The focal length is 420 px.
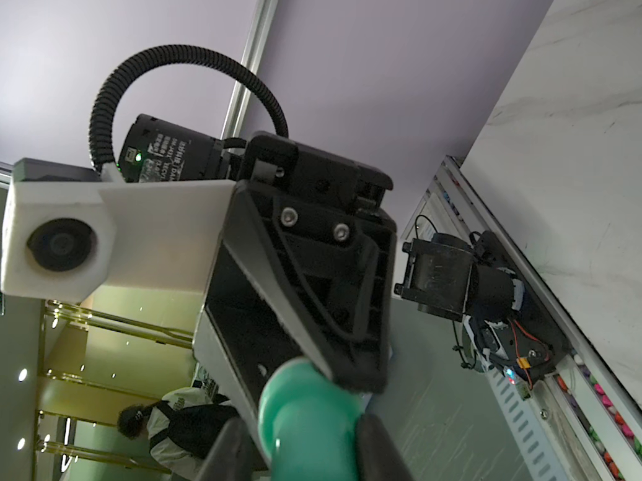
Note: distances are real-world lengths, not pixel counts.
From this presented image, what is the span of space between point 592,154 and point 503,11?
28.5cm

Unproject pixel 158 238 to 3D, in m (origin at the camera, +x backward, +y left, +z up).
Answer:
(-0.162, 0.064, 0.002)

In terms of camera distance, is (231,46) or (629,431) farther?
(231,46)

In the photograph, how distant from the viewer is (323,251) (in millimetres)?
157

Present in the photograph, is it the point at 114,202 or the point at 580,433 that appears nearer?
the point at 114,202

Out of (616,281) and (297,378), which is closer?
(297,378)

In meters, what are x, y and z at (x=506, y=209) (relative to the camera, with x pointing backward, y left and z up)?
(-0.597, -0.258, 0.044)

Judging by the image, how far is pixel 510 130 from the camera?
62.7 centimetres

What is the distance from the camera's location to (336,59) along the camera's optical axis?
2.161 ft

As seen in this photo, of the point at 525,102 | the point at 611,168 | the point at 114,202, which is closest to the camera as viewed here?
the point at 114,202

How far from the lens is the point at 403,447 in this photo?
707 mm

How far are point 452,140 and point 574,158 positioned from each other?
0.273 metres

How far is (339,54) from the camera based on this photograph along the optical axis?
0.654m

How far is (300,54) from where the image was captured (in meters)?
0.652

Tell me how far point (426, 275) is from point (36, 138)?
0.690 meters

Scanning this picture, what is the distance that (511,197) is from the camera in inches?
23.32

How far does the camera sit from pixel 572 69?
53.4 cm

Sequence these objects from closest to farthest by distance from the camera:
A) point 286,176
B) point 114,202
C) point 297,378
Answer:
point 297,378, point 114,202, point 286,176

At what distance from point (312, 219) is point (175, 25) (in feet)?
1.951

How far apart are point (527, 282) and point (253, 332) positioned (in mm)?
455

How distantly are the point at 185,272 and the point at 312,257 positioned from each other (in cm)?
5.7

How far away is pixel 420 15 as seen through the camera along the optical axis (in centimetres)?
62.8

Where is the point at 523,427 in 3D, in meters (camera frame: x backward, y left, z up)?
(-0.491, -0.221, -0.189)
